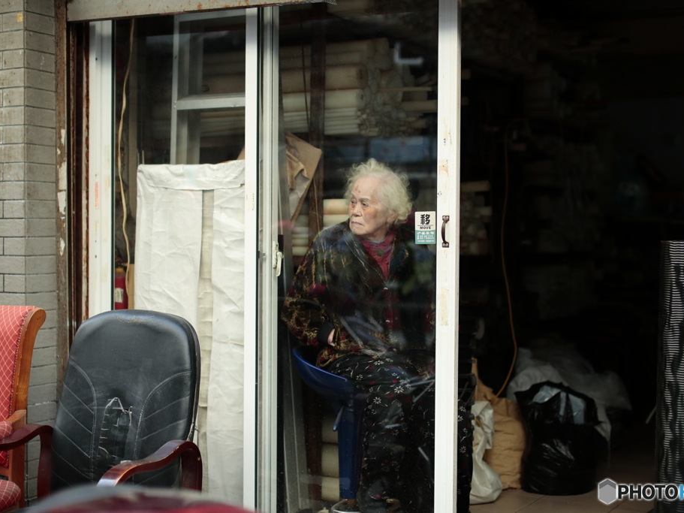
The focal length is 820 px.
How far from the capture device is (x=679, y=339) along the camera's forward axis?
11.0 ft

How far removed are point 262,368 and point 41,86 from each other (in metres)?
1.79

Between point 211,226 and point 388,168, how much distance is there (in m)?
0.97

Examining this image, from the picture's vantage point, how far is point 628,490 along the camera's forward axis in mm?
4622

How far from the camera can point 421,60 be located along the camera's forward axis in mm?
3563

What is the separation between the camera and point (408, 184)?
356cm

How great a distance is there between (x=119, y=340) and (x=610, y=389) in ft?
12.0

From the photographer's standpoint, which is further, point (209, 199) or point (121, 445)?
point (209, 199)

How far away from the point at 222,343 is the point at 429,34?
1737mm

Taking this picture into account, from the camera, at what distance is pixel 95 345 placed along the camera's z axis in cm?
318

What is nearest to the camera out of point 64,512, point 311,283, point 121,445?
point 64,512

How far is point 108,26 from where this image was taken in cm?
427

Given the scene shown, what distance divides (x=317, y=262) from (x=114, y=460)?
127cm

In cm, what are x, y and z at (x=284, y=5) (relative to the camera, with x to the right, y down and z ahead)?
(-27, -117, 384)

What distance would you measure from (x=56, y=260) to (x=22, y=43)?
1.08 metres

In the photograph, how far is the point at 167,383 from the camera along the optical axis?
9.83 feet

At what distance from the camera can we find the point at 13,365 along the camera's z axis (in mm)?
3402

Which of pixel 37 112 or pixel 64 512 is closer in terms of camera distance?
pixel 64 512

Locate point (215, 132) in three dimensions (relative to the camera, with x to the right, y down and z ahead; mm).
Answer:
(-618, -607, 4042)

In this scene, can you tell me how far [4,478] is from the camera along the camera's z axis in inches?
140

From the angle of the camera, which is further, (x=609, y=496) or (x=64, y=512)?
(x=609, y=496)

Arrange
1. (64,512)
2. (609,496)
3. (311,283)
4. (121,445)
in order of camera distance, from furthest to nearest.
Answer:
(609,496) → (311,283) → (121,445) → (64,512)

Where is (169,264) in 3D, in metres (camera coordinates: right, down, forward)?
(-0.86, 0.04, 4.13)
